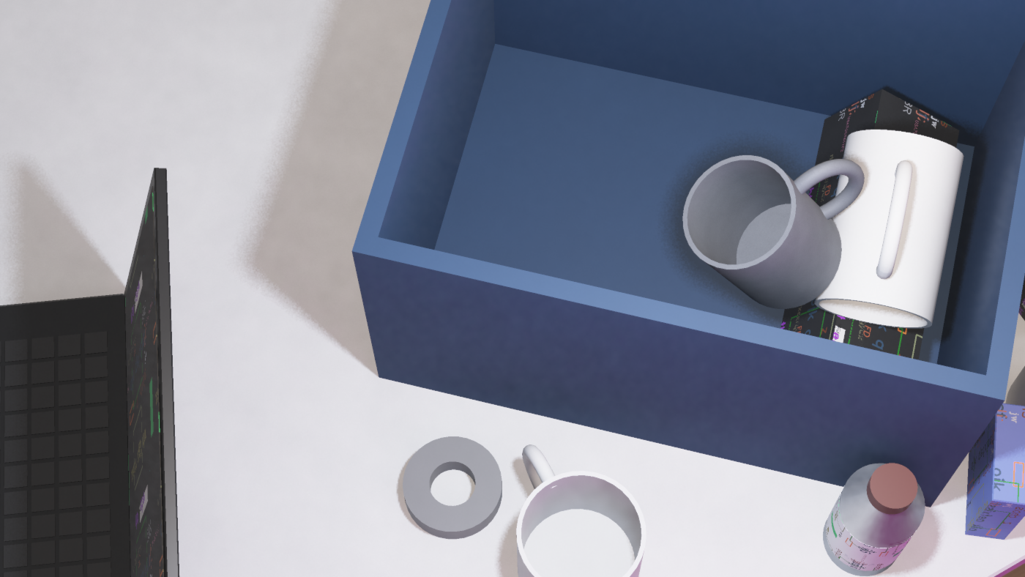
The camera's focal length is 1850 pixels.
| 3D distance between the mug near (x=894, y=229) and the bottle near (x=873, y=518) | 0.19 meters |
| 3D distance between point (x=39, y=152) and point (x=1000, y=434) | 0.73 meters |
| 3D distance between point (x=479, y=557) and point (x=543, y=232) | 0.25 meters |
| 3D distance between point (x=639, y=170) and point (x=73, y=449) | 0.46 meters |
